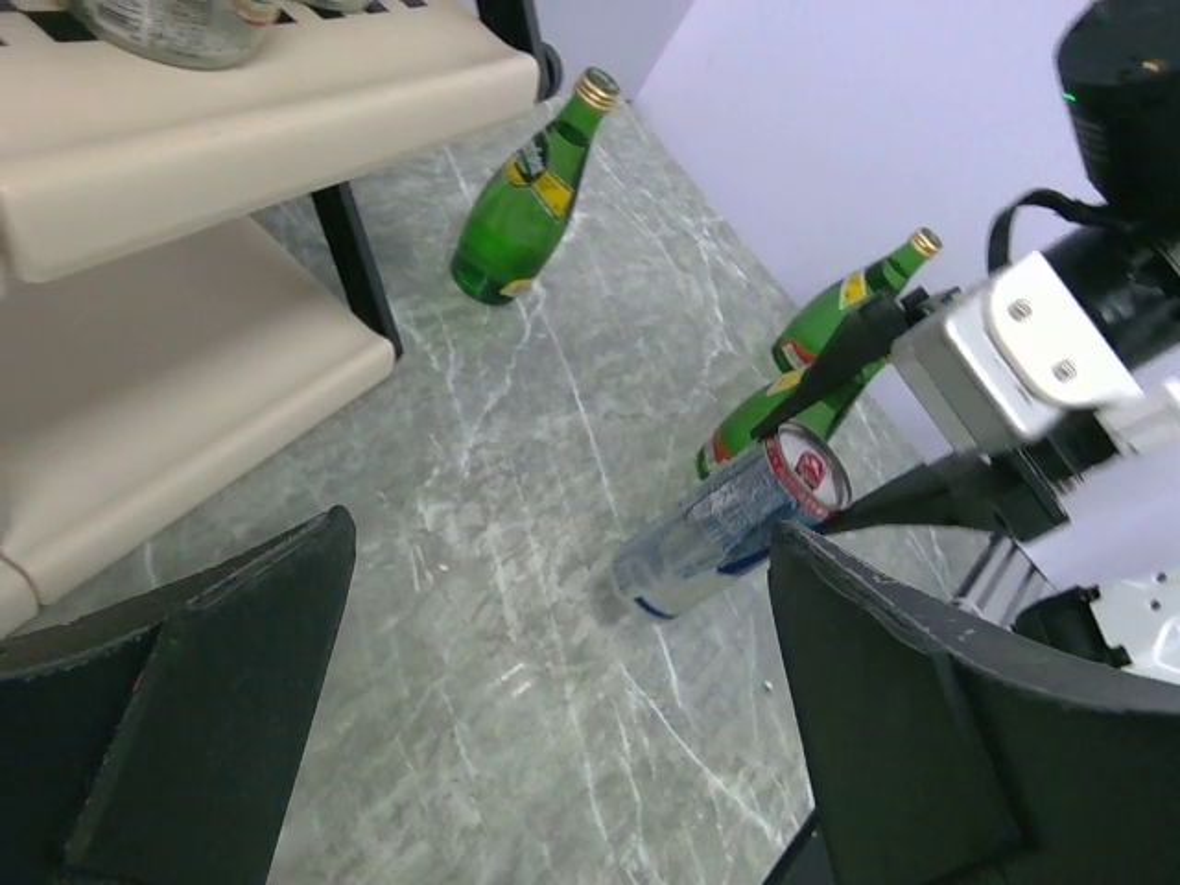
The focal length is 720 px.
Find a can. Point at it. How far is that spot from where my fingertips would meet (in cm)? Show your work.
Where the fingertips would meet: at (558, 533), depth: about 14.9 cm
Can: at (788, 478), depth: about 33.0 cm
Forward = object depth - fingertip depth = 33.0 - 14.9 = 18.1 cm
Right of the fingertips: about 9.8 cm
Down from the fingertips: about -0.3 cm
Distance = sqrt(forward^2 + right^2 + down^2) = sqrt(18.1^2 + 9.8^2 + (-0.3)^2) = 20.6 cm
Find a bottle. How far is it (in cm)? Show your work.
Position in the image: (519, 220)
Edge pixels: (470, 293), (612, 80)
Size in the image = sqrt((612 - 470)^2 + (293 - 80)^2) = 256 px
Real size: about 18.6 cm
Distance from the camera = focal length * real size / size in the image = 720 * 18.6 / 256 = 52.3 cm
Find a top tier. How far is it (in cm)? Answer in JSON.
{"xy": [129, 152], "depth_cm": 17.7}
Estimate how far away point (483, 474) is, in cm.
47.6
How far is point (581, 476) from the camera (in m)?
0.521
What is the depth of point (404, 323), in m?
0.513
